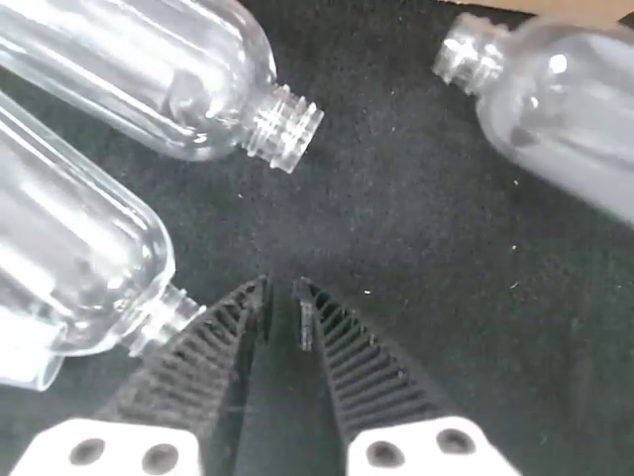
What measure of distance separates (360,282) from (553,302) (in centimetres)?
6.4

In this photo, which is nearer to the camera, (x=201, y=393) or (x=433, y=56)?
(x=201, y=393)

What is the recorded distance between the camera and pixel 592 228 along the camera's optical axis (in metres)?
0.15

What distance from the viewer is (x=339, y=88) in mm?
135

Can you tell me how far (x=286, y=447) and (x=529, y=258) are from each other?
9.4 cm

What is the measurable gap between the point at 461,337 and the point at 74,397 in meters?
0.11

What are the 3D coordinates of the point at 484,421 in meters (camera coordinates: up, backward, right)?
(-0.058, -0.139, 0.053)

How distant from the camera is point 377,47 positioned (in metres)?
0.14

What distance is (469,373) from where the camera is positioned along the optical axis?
0.14 meters

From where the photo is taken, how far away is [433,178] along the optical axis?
0.455 ft

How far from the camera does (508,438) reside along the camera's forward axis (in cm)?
14.2

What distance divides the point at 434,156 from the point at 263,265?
2.43 inches

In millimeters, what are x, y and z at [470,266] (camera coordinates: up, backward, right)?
(-11, -140, 49)

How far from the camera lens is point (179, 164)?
0.13 meters

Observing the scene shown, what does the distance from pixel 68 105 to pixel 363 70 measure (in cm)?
8.4

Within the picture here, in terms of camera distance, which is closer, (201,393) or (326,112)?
(201,393)

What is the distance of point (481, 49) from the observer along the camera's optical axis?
12.6 cm

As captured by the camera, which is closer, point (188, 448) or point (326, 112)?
point (188, 448)

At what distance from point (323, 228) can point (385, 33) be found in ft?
0.20

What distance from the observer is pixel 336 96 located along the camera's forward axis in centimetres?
13.4

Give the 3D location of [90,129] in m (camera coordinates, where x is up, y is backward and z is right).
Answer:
(0.028, -0.126, -0.062)
